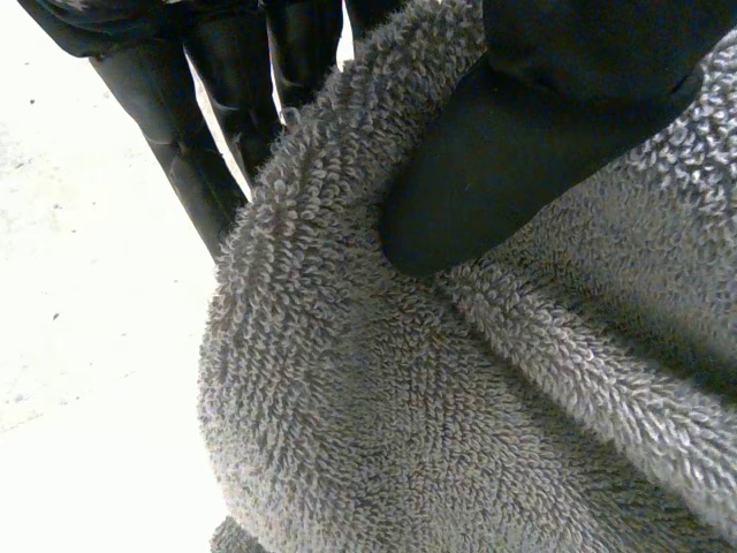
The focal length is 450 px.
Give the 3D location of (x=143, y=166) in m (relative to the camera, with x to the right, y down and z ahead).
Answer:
(-0.266, -0.134, 0.529)

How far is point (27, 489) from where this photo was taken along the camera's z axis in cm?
38.1

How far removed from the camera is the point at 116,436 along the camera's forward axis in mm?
424

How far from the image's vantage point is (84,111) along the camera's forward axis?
49.4 cm

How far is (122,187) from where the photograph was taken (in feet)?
1.711

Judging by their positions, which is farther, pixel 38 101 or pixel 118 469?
pixel 38 101

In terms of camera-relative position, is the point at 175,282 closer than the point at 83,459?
No

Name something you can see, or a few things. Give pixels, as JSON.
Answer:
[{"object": "towel", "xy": [461, 381]}]

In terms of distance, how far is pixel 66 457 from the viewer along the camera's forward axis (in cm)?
41.3

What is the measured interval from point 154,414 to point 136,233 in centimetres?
21.8

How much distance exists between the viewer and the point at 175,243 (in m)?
0.557

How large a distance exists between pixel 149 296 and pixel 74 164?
0.552ft

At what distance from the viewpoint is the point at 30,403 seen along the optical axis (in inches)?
19.78

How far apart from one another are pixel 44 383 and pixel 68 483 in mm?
184

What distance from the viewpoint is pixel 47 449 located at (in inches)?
17.12

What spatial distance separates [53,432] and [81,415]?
2.8 centimetres

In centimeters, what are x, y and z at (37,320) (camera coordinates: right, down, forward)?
(-36.8, 4.5, 49.6)
